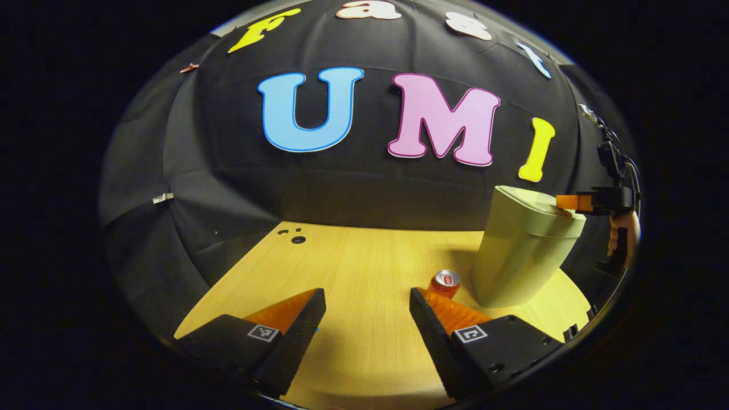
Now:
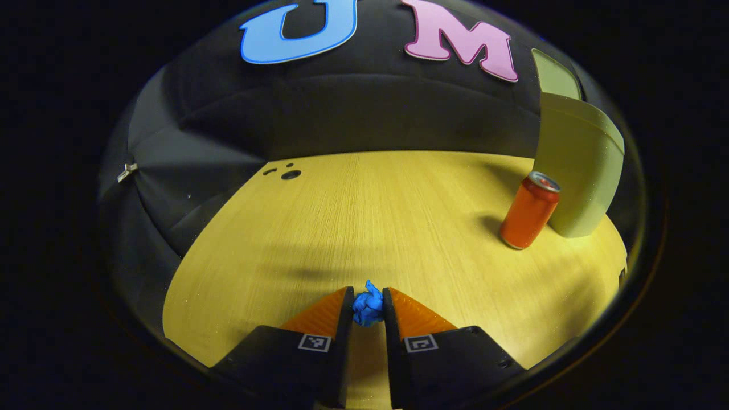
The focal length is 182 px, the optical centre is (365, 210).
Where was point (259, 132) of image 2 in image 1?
[278, 201]
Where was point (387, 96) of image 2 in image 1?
[372, 190]
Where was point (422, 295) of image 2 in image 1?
[355, 328]
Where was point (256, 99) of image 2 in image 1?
[277, 176]
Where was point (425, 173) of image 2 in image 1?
[391, 251]
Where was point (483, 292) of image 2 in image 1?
[393, 335]
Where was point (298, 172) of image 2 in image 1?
[304, 238]
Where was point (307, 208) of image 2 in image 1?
[305, 268]
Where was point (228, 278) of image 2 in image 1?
[250, 301]
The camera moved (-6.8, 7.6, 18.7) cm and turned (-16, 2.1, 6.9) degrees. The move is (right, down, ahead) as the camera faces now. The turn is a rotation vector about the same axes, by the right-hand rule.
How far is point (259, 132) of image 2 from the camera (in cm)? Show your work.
In image 1: (278, 201)
Lens distortion: too large to triangulate
Depth ≈ 39.9 cm
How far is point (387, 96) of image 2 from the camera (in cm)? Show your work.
In image 1: (372, 190)
Lens distortion: too large to triangulate
Depth ≈ 35.5 cm
